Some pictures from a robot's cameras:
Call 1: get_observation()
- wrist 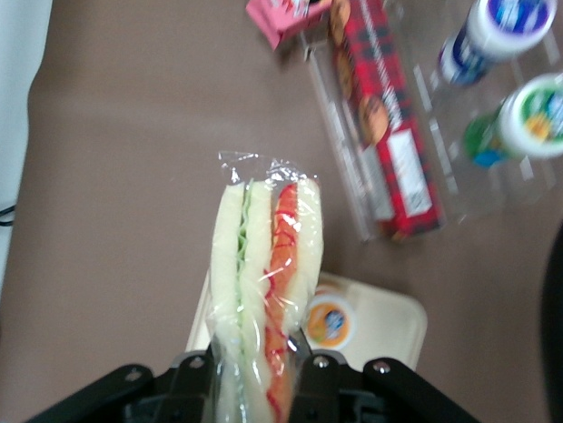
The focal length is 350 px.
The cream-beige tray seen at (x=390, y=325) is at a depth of 41.7cm.
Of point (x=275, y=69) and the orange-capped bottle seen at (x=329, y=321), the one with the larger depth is point (x=275, y=69).
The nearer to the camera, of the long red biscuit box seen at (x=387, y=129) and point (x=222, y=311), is point (x=222, y=311).
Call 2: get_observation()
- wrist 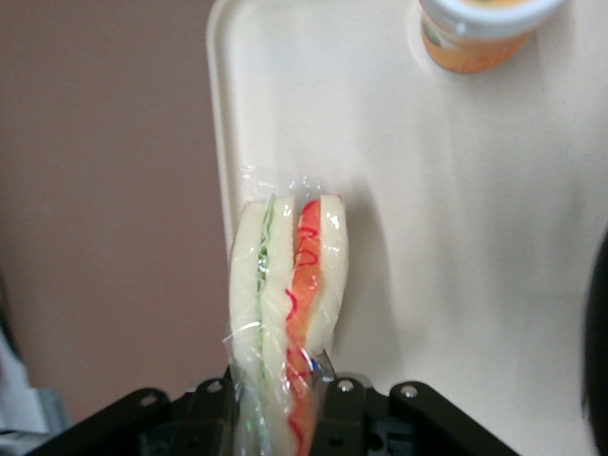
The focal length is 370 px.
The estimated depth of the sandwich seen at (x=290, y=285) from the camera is 13.9cm.
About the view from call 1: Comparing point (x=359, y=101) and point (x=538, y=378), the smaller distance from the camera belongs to point (x=359, y=101).
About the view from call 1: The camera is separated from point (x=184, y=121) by 44.3cm.
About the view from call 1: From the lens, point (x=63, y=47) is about 45.6cm away.
